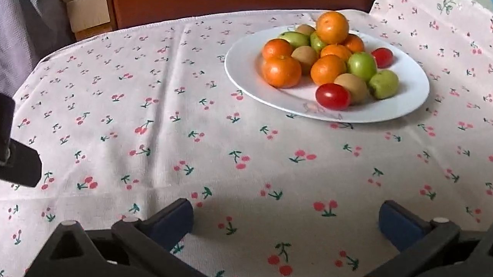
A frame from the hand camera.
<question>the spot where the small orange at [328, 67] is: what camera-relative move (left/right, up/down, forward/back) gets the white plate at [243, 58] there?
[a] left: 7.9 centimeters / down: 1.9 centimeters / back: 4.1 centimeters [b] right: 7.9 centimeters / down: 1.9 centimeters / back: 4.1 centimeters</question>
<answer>[b]</answer>
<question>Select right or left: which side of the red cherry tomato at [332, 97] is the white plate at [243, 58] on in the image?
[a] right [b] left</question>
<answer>[b]</answer>
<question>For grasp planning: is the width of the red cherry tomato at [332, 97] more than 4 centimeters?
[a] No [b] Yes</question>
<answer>[a]</answer>
